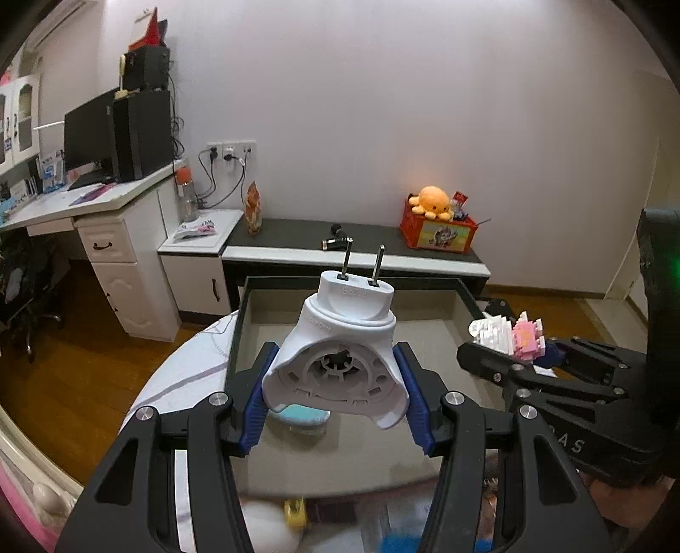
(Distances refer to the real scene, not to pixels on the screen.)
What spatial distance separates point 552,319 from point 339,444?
2070mm

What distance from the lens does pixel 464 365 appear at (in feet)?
0.463

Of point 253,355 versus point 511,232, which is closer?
point 253,355

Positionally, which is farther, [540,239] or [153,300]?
[540,239]

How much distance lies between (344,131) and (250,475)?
1203mm

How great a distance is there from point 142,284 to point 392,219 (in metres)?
1.205

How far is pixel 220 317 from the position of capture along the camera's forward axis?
115.2cm

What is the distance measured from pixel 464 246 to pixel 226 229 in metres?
1.110

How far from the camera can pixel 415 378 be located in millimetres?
88

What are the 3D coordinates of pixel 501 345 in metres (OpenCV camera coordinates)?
(0.105, 0.041, 0.136)

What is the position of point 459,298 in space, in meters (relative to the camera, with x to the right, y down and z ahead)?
(0.173, 0.025, 0.330)

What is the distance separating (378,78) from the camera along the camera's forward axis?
88.0cm

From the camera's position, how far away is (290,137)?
3.412ft

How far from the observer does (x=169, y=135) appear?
0.889 metres

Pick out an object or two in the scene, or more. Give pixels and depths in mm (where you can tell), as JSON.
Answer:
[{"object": "open dark-rimmed box", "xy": [425, 331], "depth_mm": 327}, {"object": "orange plush", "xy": [433, 201], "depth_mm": 1036}, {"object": "white plug adapter", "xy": [340, 344], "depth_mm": 92}, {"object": "white desk", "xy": [106, 238]}]

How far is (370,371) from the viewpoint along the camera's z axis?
0.092 m

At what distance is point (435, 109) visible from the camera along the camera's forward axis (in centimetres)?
96.0

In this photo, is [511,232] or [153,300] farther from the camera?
[511,232]
